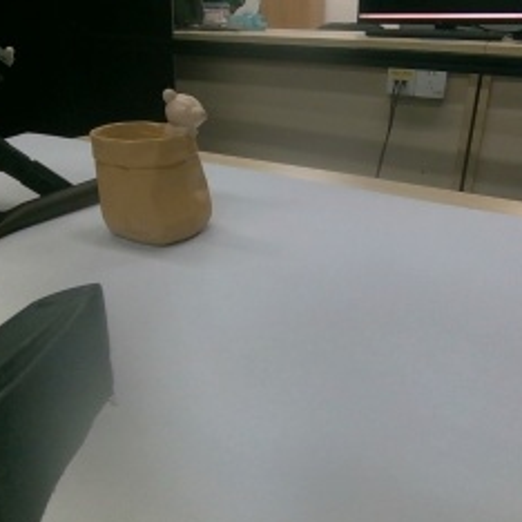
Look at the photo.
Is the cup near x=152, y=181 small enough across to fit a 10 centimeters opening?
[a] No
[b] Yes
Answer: [b]
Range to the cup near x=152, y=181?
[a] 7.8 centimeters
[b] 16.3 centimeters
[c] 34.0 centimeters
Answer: [c]
